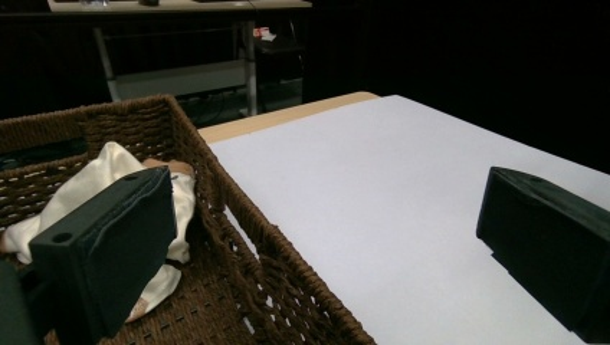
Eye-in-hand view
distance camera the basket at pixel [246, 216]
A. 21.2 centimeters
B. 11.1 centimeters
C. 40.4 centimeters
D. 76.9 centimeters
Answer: A. 21.2 centimeters
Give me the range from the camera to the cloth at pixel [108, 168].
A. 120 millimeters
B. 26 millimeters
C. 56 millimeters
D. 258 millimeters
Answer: D. 258 millimeters
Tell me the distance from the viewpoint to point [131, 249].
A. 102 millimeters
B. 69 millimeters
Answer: B. 69 millimeters
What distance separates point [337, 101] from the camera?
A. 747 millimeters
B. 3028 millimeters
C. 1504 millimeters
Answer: A. 747 millimeters
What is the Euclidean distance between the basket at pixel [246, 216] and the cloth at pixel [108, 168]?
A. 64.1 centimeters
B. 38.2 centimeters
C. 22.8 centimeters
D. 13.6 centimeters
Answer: D. 13.6 centimeters
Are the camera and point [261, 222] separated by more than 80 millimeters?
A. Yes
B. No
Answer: A. Yes
